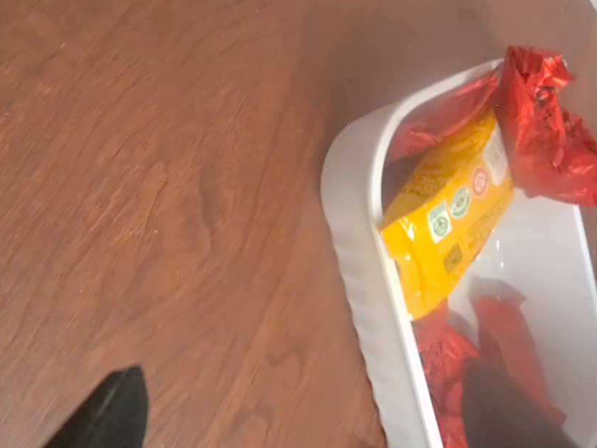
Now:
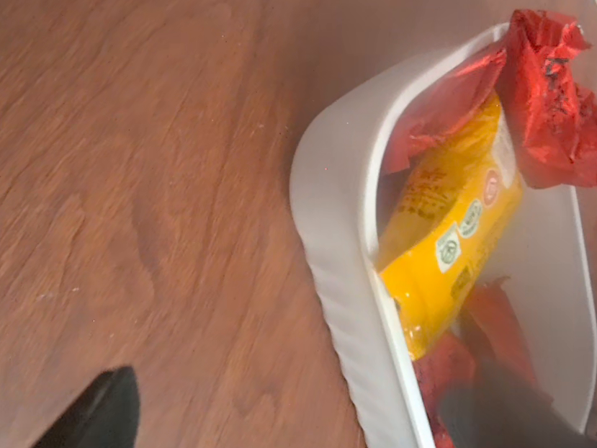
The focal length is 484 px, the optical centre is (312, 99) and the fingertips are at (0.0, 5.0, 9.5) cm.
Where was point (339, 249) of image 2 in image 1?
[355, 225]
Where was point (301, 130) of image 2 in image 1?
[331, 138]
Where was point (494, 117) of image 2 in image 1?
[487, 128]
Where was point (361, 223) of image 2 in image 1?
[369, 197]
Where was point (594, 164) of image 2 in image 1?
[586, 181]
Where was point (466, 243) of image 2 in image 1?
[456, 223]
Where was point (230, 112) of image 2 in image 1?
[276, 117]
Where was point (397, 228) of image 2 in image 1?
[398, 204]
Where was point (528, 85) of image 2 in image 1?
[518, 105]
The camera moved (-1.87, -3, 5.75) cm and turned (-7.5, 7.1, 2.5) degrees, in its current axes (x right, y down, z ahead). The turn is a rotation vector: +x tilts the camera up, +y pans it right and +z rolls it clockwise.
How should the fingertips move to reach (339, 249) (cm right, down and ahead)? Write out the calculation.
Match in image 1: (355, 225)
Lens distortion: small
Corrected for the turn = (355, 225) rotated by (7.5, -7.1, -2.5) degrees = (298, 158)
Parallax in y = 158 - 249 = -91 px
Pixels from centre = 158 - 99 = 59 px
Depth = (focal length · move down - pixels from centre · move ahead) / parallax = (484 · (-3) - 59 · 5.75) / (-91) = (-1452 - 339.25) / (-91) = -1791.25 / (-91) = 19.7 cm
Right of the camera ≈ 1.1 cm
Down from the camera ≈ 5.7 cm
Offset = (right, down, depth) - fingertips = (1.1, 5.7, 19.7) - (0.0, 5.0, 9.5) = (1.1, 0.7, 10.2) cm
Would closing now pinch that exact spot? no
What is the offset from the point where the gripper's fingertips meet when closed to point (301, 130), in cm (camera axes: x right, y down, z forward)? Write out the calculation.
Match in image 1: (331, 138)
Lens distortion: small
Corrected for the turn = (331, 138) rotated by (7.5, -7.1, -2.5) degrees = (271, 75)
Parallax in y = 75 - 130 = -55 px
Pixels from centre = 75 - 99 = -24 px
Depth = (focal length · move down - pixels from centre · move ahead) / parallax = (484 · (-3) - (-24) · 5.75) / (-55) = (-1452 - (-138)) / (-55) = -1314 / (-55) = 23.9 cm
Right of the camera = (x - centre x) · depth / focal length = (301 - 312) · 23.9 / 484 = -0.5 cm
Down from the camera = (y - centre y) · depth / focal length = (130 - 99) · 23.9 / 484 = 1.5 cm
Offset = (right, down, depth) - fingertips = (-0.5, 1.5, 23.9) - (0.0, 5.0, 9.5) = (-0.5, -3.5, 14.4) cm
Would closing now pinch that exact spot? no
